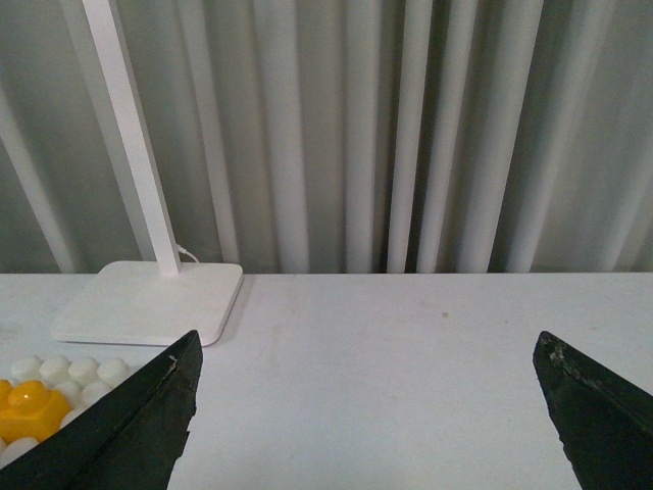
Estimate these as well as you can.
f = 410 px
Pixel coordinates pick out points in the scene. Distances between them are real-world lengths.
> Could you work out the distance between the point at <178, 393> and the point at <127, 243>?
Around 25.4 inches.
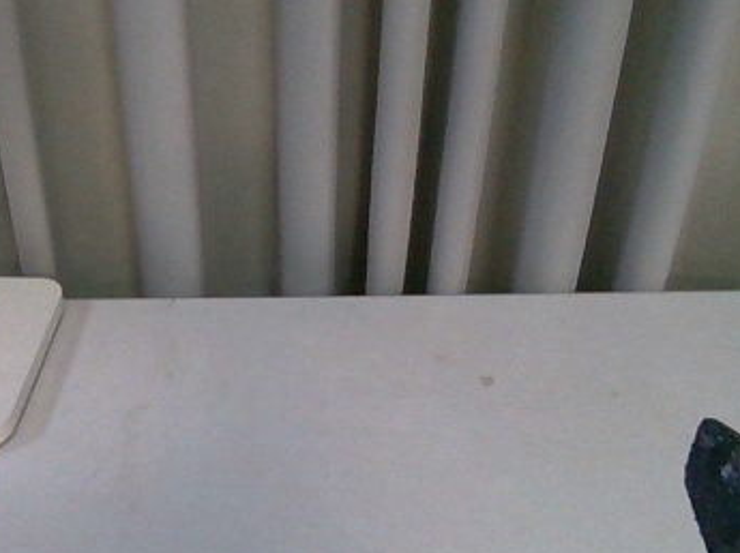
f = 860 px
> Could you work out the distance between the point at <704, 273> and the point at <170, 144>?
Around 17.1 inches.
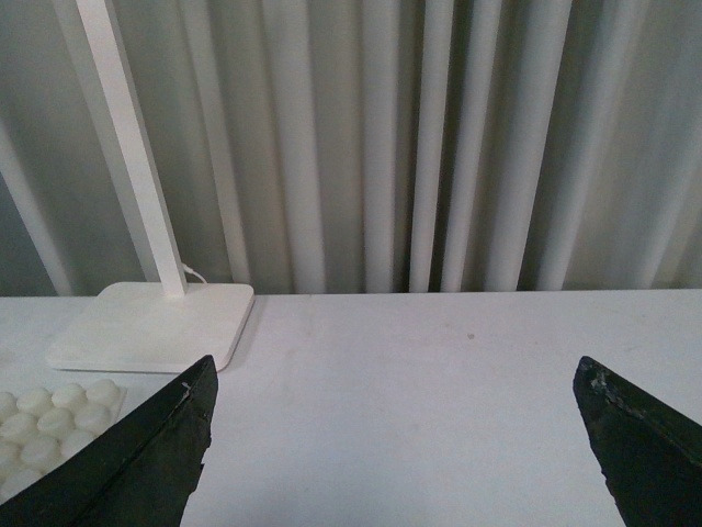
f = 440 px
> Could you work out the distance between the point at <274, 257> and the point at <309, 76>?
Around 10.5 inches.
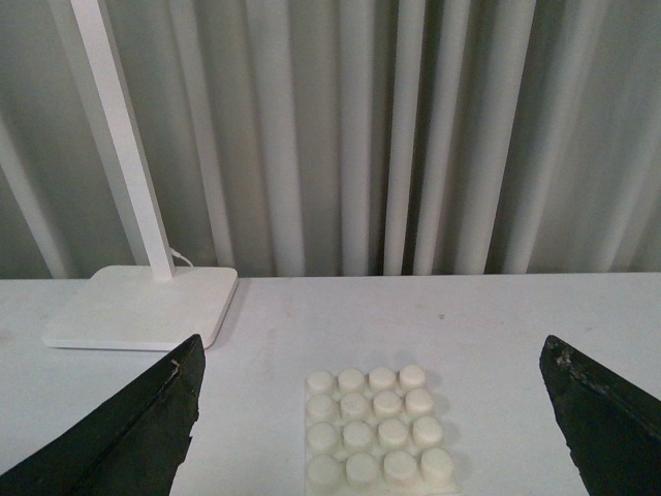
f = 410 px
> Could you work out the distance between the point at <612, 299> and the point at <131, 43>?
Around 28.3 inches.
